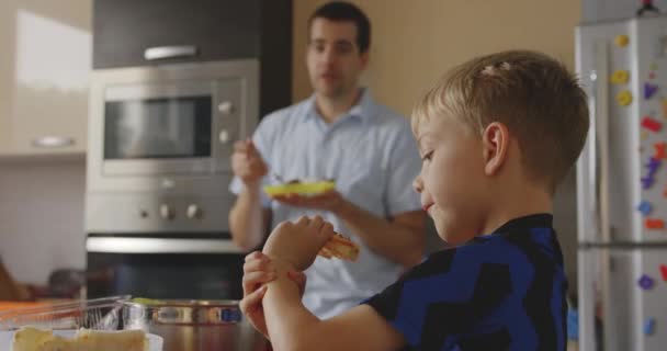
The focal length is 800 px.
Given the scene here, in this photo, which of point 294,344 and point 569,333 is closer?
point 294,344

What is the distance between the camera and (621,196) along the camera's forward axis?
93.0 inches

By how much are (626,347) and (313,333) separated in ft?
6.00

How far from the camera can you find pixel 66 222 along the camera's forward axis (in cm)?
347

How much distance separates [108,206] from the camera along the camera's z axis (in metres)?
2.80

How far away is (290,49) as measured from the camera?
2889 mm

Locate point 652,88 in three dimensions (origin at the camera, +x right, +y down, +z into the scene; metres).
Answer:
(0.94, -0.26, 2.35)

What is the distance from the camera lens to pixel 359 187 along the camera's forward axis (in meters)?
1.94

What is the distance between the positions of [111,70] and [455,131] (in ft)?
7.15

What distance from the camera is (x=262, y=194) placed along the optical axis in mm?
2072

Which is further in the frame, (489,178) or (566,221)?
(566,221)

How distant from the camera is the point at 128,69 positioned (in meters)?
2.79

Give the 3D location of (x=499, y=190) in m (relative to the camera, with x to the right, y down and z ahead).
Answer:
(0.18, 0.02, 0.86)

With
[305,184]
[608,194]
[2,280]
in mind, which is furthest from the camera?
[2,280]

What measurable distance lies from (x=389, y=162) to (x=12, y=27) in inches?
74.1

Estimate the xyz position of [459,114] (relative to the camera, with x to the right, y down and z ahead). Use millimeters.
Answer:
(137, -66, 873)

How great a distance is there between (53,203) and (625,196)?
2394 mm

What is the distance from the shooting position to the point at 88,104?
2.93 meters

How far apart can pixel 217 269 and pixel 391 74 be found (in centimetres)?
92

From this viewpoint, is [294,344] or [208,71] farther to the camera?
[208,71]

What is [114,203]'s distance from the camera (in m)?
2.79

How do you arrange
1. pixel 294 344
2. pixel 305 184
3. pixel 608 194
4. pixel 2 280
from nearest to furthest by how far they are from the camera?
pixel 294 344 → pixel 305 184 → pixel 608 194 → pixel 2 280

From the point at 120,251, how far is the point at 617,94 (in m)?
1.69
